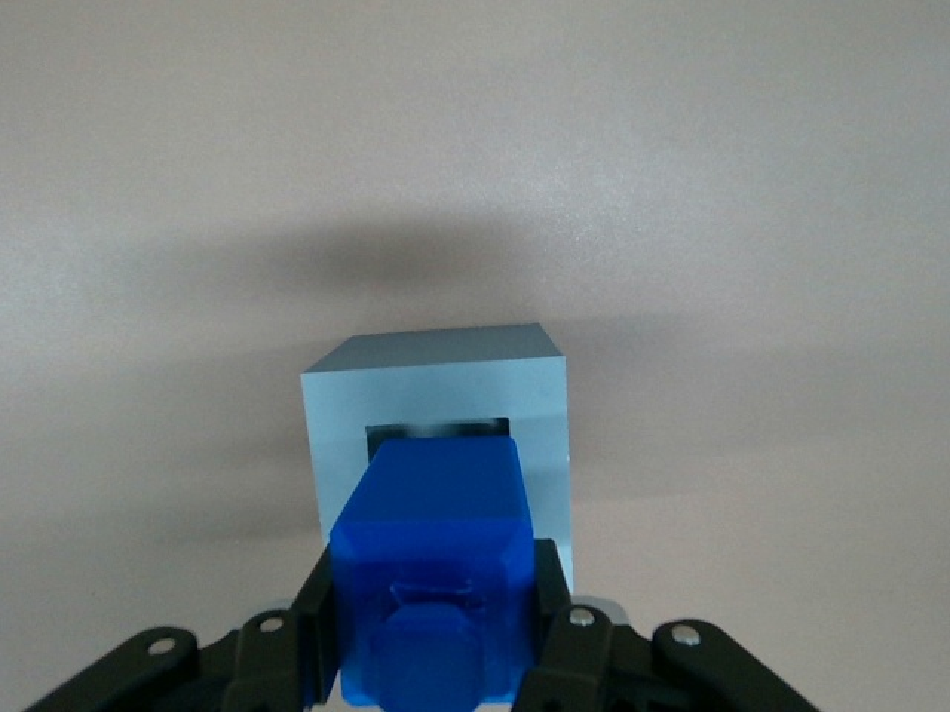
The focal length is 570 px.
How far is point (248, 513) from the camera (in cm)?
29.0
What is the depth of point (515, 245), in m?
0.264
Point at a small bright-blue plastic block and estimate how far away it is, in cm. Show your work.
Location: (431, 537)
Opposite edges: (333, 574), (533, 574)
Apparent size = 533 - 333 = 200 px
Actual size: about 4.5 cm
Depth = focal length * actual size / apparent size = 570 * 4.5 / 200 = 12.8 cm
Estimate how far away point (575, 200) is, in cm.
26.0
